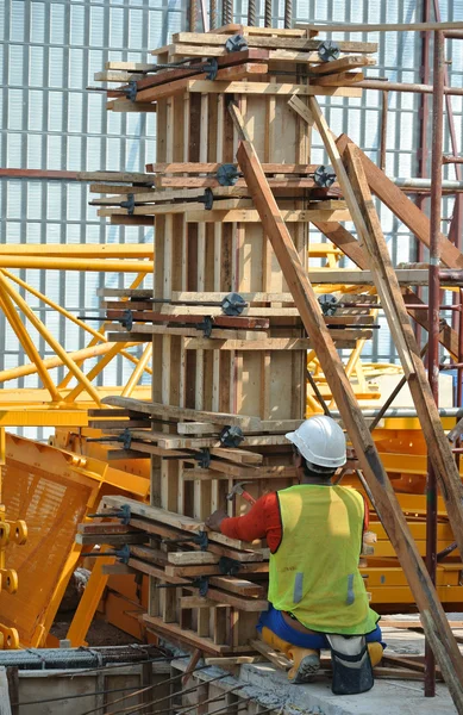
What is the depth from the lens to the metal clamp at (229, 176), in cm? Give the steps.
Opposite edges: (215, 174), (239, 174)
True span across the view ~ 15.2 cm
Apparent span = 239 - 215 = 24 px
Focal length ~ 1420 px
Depth = focal length * true span / apparent span = 1420 * 15.2 / 24 = 899.3 cm
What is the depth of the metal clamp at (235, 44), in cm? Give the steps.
Opposite edges: (224, 46), (247, 45)
True span across the view ~ 14.3 cm
Apparent span = sqrt((247 - 224)**2 + (46 - 45)**2) = 23 px
Depth = focal length * true span / apparent span = 1420 * 14.3 / 23 = 882.9 cm
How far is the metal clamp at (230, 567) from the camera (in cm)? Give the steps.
Opposite edges: (218, 565), (240, 565)
True span across the view ~ 13.6 cm
Apparent span = 240 - 218 = 22 px
Depth = focal length * true span / apparent span = 1420 * 13.6 / 22 = 877.8 cm
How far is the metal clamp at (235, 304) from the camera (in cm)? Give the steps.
Opposite edges: (221, 304), (247, 304)
True span across the view ~ 16.2 cm
Apparent span = 247 - 221 = 26 px
Depth = focal length * true span / apparent span = 1420 * 16.2 / 26 = 884.8 cm
